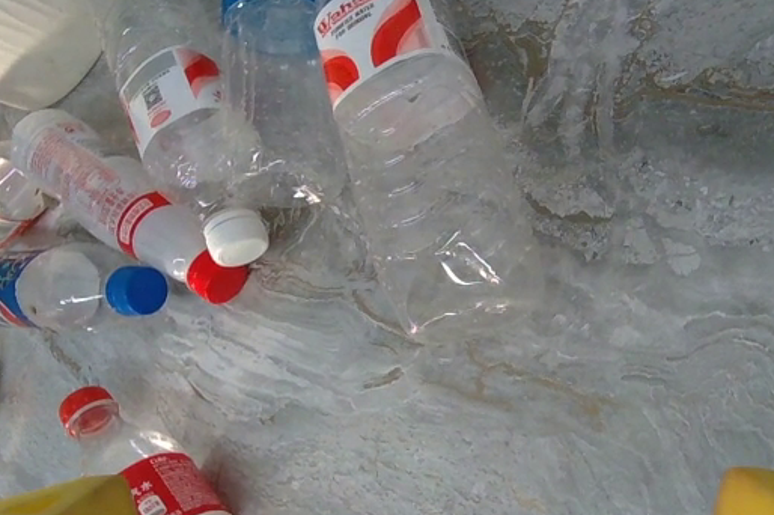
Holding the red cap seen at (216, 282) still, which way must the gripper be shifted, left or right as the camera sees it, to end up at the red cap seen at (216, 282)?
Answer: Left.
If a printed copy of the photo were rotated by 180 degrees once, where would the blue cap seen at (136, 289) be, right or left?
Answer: Right.
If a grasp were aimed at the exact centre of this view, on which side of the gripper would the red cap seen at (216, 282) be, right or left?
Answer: Left.
